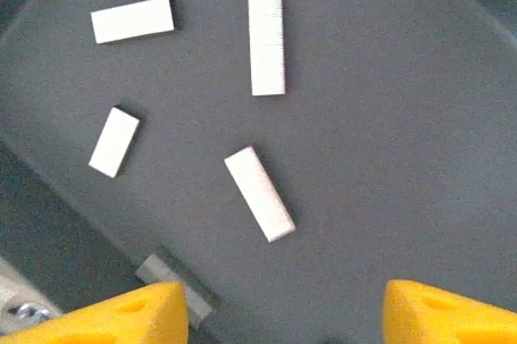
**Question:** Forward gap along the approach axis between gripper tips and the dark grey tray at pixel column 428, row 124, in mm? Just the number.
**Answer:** 89

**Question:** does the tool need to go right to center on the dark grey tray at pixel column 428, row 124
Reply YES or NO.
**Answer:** YES

